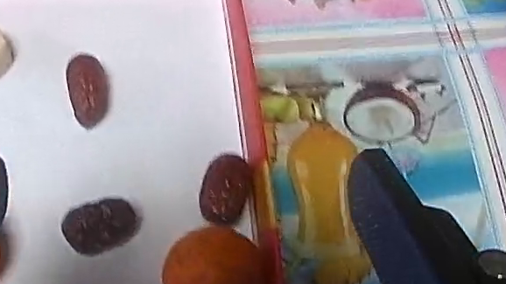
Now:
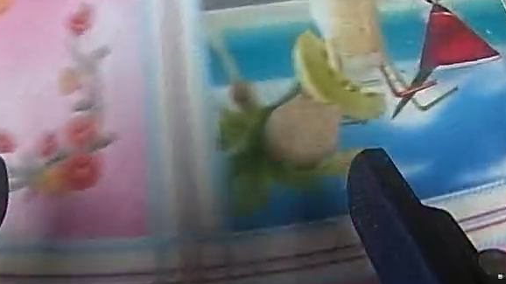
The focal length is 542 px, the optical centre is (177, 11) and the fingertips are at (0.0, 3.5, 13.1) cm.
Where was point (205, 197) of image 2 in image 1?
[451, 0]
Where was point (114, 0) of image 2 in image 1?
out of view
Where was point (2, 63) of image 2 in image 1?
out of view
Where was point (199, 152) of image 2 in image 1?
out of view
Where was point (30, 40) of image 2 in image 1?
out of view
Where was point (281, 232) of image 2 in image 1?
[495, 16]
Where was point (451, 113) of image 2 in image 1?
out of view
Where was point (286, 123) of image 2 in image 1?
out of view
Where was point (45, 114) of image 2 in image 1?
out of view
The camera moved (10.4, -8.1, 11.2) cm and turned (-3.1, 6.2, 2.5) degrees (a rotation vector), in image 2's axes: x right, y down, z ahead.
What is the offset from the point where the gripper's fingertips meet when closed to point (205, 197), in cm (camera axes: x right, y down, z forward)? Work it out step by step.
In image 1: (451, 0)
Lens distortion: large, but it has little effect on this depth
Without the rotation = (451, 0) rotated by (3.1, -6.2, -2.5) degrees = (380, -38)
Disparity in y = -38 - 197 = -235 px
Pixels from centre = -38 - 11 = -49 px
Depth = (focal length * move down - pixels from centre * move ahead) / disparity = (542 * (-8.1) - (-49) * 11.2) / (-235) = (-4390.2 - (-548.8)) / (-235) = -3841.4 / (-235) = 16.3 cm
Right of the camera ~ 0.9 cm
Down from the camera ~ 5.9 cm
From the fingertips = (right, down, depth) - fingertips = (0.9, 5.9, 16.3) - (0.0, 3.5, 13.1) = (0.9, 2.4, 3.2) cm
Between the fingers? no
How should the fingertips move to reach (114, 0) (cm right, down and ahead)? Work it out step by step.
In image 1: out of view, so can't triangulate
Estimated depth ~ 20.4 cm
Right of the camera = (x - centre x) * depth / focal length = (114 - 177) * 20.4 / 542 = -2.4 cm
Down from the camera = (y - centre y) * depth / focal length = (0 - 11) * 20.4 / 542 = -0.4 cm
From the fingertips = (right, down, depth) - fingertips = (-2.4, -0.4, 20.4) - (0.0, 3.5, 13.1) = (-2.4, -3.9, 7.3) cm
Between the fingers? no
